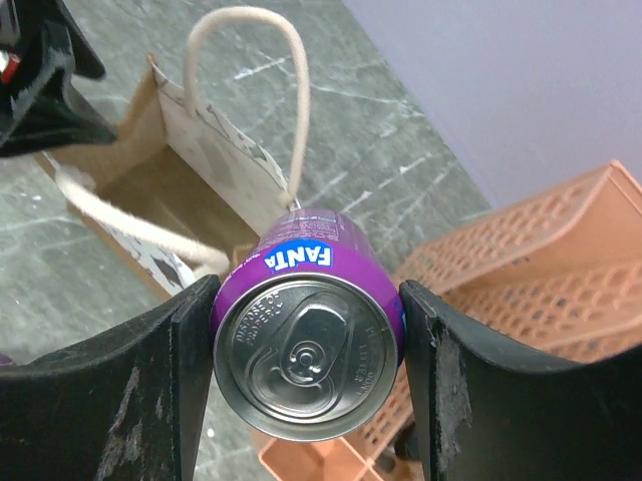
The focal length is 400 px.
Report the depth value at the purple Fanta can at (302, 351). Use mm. Approx. 113 millimetres.
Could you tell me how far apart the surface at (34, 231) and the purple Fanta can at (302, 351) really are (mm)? Approx. 420 millimetres.
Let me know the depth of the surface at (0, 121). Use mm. Approx. 208 millimetres.
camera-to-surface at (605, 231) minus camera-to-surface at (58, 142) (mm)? Approx. 84 millimetres.
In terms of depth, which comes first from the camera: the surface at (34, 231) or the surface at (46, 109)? The surface at (46, 109).
